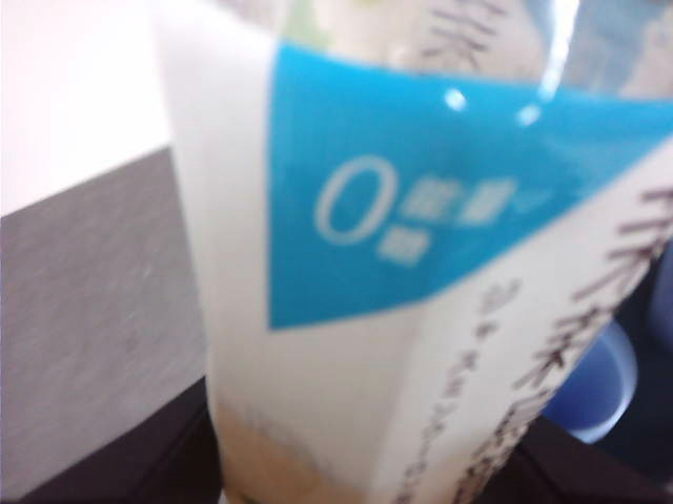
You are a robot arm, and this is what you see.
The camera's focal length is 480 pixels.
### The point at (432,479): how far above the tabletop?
Its height is 31.1 cm.

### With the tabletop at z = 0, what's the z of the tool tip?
The tips are 25.2 cm up.

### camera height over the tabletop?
It's 36.6 cm up.

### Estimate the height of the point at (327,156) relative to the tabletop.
Its height is 33.4 cm.

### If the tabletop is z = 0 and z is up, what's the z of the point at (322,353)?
It's 32.6 cm up.

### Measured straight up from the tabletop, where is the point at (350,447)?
It's 31.8 cm up.

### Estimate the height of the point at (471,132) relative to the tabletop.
It's 33.4 cm up.

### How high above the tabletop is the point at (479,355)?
It's 32.4 cm up.

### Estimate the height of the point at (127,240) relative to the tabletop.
Its height is 0.0 cm.

